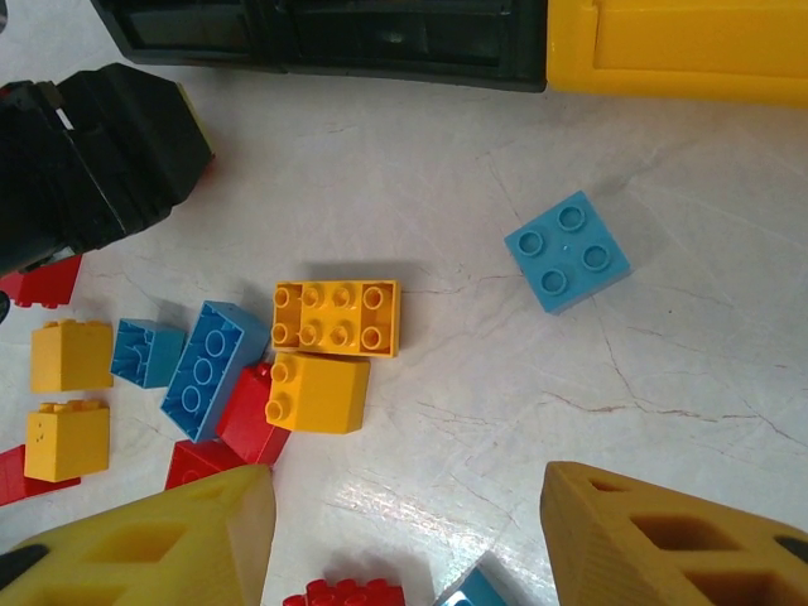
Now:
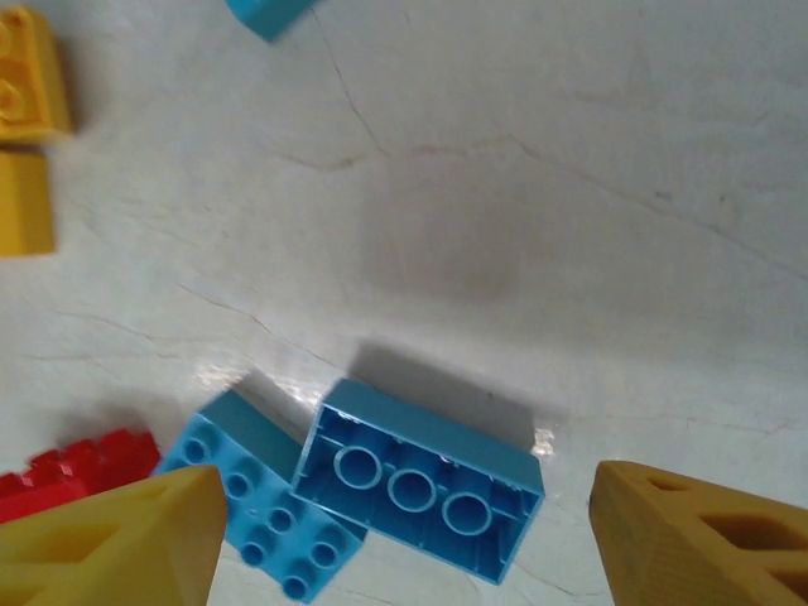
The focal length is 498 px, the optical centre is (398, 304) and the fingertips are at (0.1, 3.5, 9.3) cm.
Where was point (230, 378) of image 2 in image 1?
[478, 558]
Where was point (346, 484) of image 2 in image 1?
out of view
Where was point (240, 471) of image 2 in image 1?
out of view
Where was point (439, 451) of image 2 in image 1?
out of view
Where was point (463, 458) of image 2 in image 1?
out of view
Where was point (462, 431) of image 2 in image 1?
out of view
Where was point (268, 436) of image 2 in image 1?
out of view
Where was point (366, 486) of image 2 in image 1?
out of view
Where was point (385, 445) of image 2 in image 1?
out of view
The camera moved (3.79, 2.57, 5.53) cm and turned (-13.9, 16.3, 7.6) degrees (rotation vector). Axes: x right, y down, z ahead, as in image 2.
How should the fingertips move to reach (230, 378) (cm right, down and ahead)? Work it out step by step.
Match in image 1: (478, 558)
Lens distortion: small
Corrected for the turn = (478, 558) rotated by (13.9, -16.3, -7.6) degrees = (357, 415)
Parallax in x = 357 - 230 = 127 px
Pixels from centre = 357 - 398 = -41 px
Depth = (focal length × move right - pixels from centre × move ahead) / parallax = (498 × 3.79 - (-41) × 5.53) / 127 = (1887.42 - (-226.73)) / 127 = 2114.15 / 127 = 16.6 cm
Right of the camera = (x - centre x) × depth / focal length = (230 - 398) × 16.6 / 498 = -5.6 cm
Down from the camera = (y - centre y) × depth / focal length = (378 - 304) × 16.6 / 498 = 2.5 cm
From the fingertips = (right, down, depth) - fingertips = (-5.6, 2.5, 16.6) - (0.1, 3.5, 9.3) = (-5.7, -1.0, 7.3) cm
If I closed now, would that point be between the fingertips? no
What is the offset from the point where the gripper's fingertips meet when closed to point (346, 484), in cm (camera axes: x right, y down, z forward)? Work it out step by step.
Match in image 1: out of view, so can't triangulate
Depth ≈ 13.7 cm
Right of the camera = (x - centre x) × depth / focal length = (346 - 398) × 13.7 / 498 = -1.4 cm
Down from the camera = (y - centre y) × depth / focal length = (484 - 304) × 13.7 / 498 = 5.0 cm
From the fingertips = (right, down, depth) - fingertips = (-1.4, 5.0, 13.7) - (0.1, 3.5, 9.3) = (-1.5, 1.5, 4.4) cm
If I closed now, would that point be between the fingertips? no
